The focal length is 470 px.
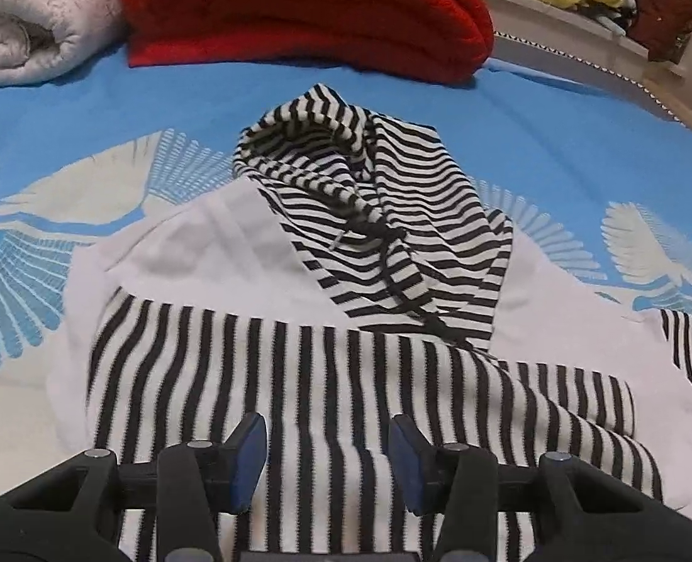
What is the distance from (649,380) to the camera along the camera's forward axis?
32.5 centimetres

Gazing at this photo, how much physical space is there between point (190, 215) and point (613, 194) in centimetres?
53.9

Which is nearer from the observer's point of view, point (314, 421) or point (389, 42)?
point (314, 421)

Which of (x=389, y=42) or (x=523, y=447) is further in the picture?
(x=389, y=42)

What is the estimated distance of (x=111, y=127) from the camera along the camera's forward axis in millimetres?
454

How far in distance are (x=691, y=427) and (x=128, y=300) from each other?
447 mm

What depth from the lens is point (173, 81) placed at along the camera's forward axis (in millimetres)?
557

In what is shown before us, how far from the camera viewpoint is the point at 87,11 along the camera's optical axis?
497mm

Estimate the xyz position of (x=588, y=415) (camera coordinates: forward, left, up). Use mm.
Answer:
(278, -166, -89)

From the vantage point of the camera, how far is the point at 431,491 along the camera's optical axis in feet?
0.301

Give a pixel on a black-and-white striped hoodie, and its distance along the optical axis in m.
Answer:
(342, 294), 0.329 m

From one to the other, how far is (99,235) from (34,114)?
11.42 inches

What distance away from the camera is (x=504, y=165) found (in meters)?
0.542

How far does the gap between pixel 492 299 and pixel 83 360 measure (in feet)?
0.963

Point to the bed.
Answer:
(27,143)

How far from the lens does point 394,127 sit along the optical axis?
481 mm

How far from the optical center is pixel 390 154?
45.6 centimetres

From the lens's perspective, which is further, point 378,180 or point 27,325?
point 378,180

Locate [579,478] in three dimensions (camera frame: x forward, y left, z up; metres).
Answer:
(0.080, -0.048, -0.039)
